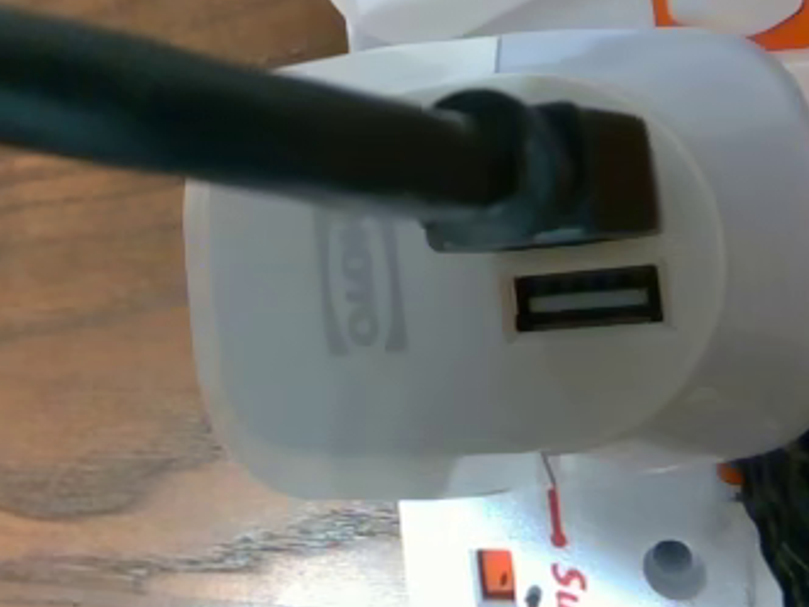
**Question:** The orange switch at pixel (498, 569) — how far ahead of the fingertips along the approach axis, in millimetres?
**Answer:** About 6 mm

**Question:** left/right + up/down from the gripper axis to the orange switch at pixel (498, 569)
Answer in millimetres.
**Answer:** Right: 25 mm and down: 21 mm

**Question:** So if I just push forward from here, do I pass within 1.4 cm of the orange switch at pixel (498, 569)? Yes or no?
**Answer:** No

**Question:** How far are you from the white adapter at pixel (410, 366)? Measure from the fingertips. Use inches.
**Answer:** About 1.0 in

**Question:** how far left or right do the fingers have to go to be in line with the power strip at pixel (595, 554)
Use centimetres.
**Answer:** Right: 3.7 cm

